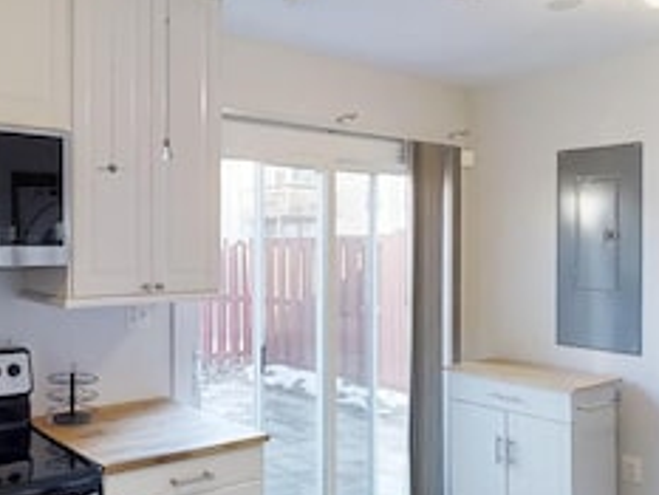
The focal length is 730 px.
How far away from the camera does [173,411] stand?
2.83 metres

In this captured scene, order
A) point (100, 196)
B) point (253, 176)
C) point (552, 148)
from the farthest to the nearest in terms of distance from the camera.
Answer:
point (552, 148)
point (253, 176)
point (100, 196)

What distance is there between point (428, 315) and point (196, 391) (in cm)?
160

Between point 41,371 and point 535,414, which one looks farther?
point 535,414

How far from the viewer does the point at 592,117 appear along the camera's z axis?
4.33 metres

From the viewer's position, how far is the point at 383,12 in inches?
131

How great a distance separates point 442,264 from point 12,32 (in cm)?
289

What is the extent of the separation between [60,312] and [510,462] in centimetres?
250

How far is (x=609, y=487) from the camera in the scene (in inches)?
160

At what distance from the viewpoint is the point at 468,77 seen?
452 centimetres

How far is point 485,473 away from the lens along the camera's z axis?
413cm

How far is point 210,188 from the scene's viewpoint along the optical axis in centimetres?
282

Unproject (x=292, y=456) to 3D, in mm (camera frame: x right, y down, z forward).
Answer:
(-215, 1139, 3953)

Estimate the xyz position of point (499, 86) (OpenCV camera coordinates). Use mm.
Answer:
(882, -882, 4704)

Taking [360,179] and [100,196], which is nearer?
[100,196]

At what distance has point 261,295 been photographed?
3752mm

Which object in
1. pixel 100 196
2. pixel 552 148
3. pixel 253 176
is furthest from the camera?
pixel 552 148

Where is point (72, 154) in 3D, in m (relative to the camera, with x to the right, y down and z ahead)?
(-0.86, -0.31, 2.36)

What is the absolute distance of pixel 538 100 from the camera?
4.53m

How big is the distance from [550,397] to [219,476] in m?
2.02

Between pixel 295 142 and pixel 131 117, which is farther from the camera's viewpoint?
pixel 295 142

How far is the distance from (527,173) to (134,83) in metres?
2.62

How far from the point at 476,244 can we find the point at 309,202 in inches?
49.1
